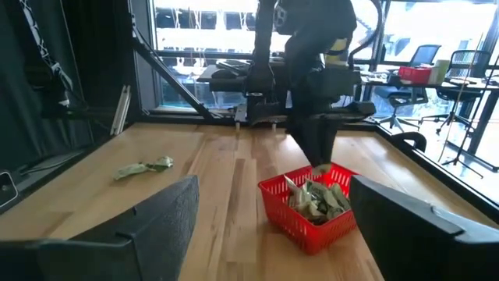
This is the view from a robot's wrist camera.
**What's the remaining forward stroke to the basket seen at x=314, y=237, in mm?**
131 mm.

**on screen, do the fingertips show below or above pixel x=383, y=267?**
Above.

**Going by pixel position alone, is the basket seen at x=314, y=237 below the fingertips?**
Yes.

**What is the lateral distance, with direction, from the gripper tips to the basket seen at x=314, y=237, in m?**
0.057 m to the right.

